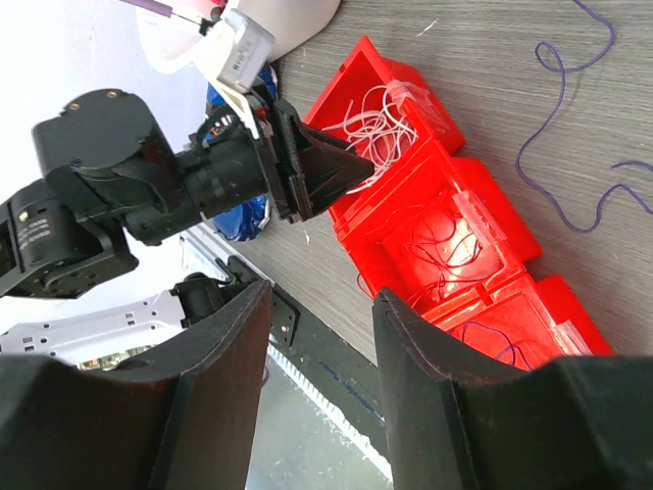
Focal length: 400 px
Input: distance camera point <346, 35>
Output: 46.0 cm.
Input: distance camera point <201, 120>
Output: 79.0 cm.
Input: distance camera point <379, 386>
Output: 49.1 cm.
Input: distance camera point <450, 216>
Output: 38.9 cm.
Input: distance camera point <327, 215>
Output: 52.2 cm.
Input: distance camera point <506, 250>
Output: 27.8 cm.
